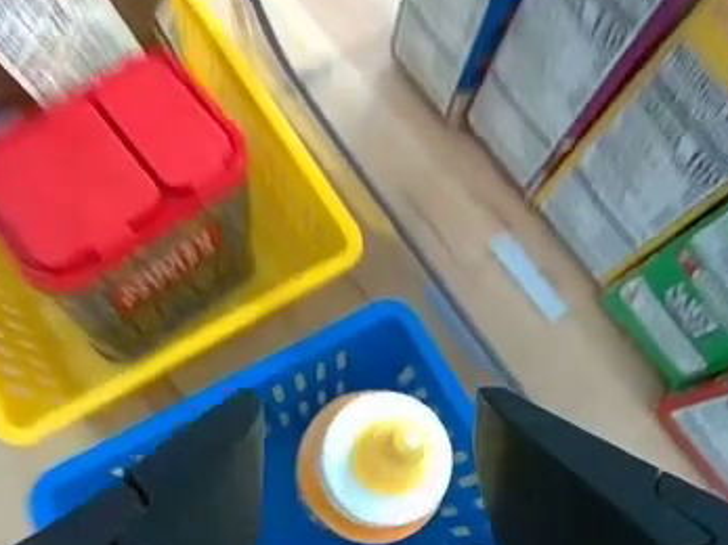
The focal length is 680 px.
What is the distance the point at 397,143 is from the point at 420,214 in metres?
0.03

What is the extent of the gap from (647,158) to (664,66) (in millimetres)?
29

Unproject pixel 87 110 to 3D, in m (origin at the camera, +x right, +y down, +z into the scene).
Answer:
(-0.071, -0.041, 0.172)

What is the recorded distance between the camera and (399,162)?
0.902 ft

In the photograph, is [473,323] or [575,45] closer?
[575,45]

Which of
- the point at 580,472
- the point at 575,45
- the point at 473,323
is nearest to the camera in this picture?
the point at 580,472

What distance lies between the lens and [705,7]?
6.50 inches

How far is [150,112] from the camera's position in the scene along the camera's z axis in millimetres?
174

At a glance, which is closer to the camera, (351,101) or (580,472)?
(580,472)

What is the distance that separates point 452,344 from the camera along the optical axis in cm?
25.1

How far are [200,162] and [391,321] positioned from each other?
0.07 m

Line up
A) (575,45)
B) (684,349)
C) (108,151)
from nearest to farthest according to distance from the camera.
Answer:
1. (108,151)
2. (575,45)
3. (684,349)

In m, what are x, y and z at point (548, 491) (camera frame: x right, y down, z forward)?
(0.021, 0.025, 0.079)

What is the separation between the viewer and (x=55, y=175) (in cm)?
16.4

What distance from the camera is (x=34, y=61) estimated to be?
0.564 ft

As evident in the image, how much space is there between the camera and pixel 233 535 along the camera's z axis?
3.22 inches

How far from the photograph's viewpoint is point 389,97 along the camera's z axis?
0.936ft

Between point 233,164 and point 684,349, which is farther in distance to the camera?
point 684,349

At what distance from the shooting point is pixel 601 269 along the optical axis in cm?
25.1

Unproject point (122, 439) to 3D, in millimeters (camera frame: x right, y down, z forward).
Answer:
(-63, 43, 172)

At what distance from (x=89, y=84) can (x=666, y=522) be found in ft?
0.54

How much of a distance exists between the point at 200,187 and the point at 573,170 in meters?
0.13

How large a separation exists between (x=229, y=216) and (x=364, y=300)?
7.6 centimetres
